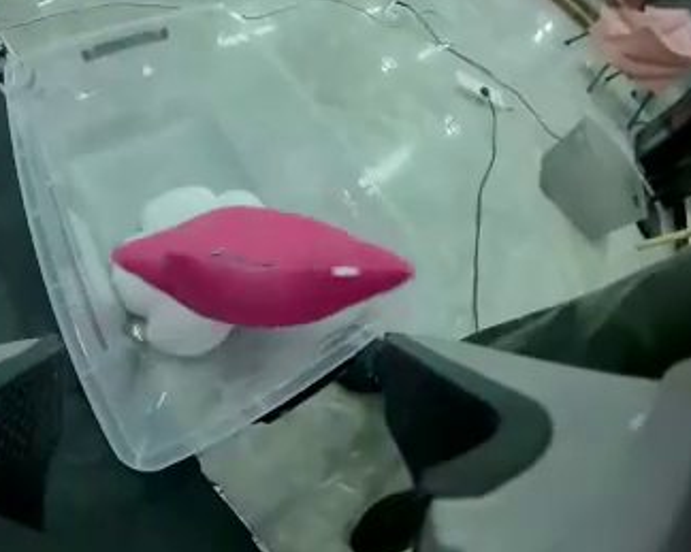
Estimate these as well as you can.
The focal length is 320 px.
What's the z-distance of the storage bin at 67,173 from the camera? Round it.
20 in.

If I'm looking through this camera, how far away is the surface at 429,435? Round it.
4 in.

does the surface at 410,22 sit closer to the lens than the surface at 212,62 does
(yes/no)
No.

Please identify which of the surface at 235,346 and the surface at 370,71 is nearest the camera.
The surface at 235,346.

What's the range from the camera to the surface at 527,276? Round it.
40 in.

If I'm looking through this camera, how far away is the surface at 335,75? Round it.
36 in.

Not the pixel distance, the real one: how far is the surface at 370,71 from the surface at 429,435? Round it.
45 in.

